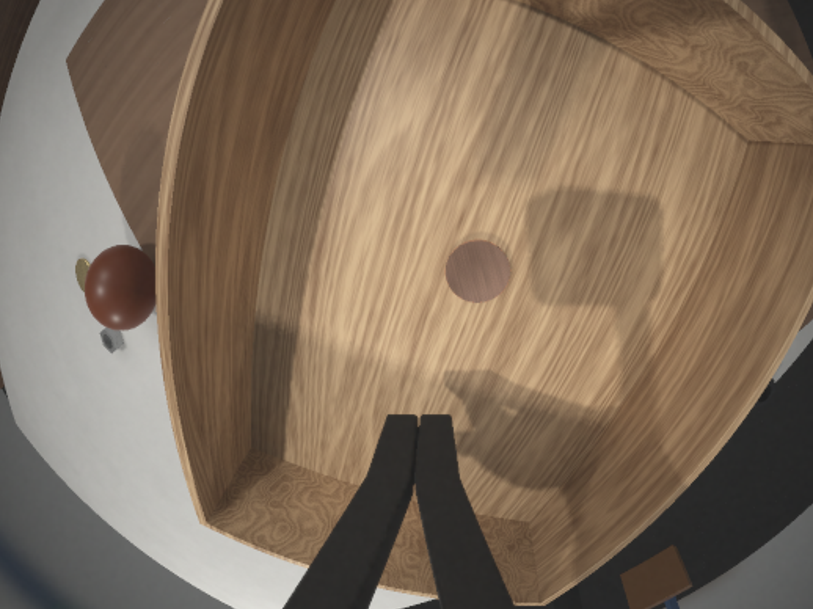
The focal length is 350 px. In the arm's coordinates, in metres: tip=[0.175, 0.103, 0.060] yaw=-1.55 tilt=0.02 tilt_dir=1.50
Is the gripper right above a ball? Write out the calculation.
Ball: at (121, 288)
Spot straight below the gripper: (429, 352)
Gap right in the picture ≈ -0.135 m
Gap up in the picture ≈ 0.045 m
Picture right, in the arm's axes = (cos(yaw), sin(yaw)) = (cos(-1.55), sin(-1.55)) = (0.021, -1.000)
Picture up, in the arm's axes = (-sin(yaw), cos(yaw)) = (1.000, 0.021)
Move = gap right × picture right + gap up × picture up = -0.135 × (0.021, -1.000) + 0.045 × (1.000, 0.021) = (0.042, 0.136) m
Target = tip + move = (0.175, 0.103) + (0.042, 0.136) = (0.217, 0.239) m
Length of the move = √(0.042² + 0.136²) = 0.142 m
Lined up (within 0.02 m)? 0.142 ≥ 0.02, so no
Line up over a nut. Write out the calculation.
Nut: at (115, 336)
Spot straight below the gripper: (429, 352)
Gap right in the picture ≈ -0.203 m
Gap up in the picture ≈ 0.003 m
Picture right, in the arm's axes = (cos(yaw), sin(yaw)) = (cos(-1.55), sin(-1.55)) = (0.021, -1.000)
Picture up, in the arm's axes = (-sin(yaw), cos(yaw)) = (1.000, 0.021)
Move = gap right × picture right + gap up × picture up = -0.203 × (0.021, -1.000) + 0.003 × (1.000, 0.021) = (-0.001, 0.203) m
Target = tip + move = (0.175, 0.103) + (-0.001, 0.203) = (0.174, 0.306) m
Length of the move = √((-0.001)² + 0.203²) = 0.203 m
Lined up before moving (within 0.02 m)? 0.203 ≥ 0.02, so no
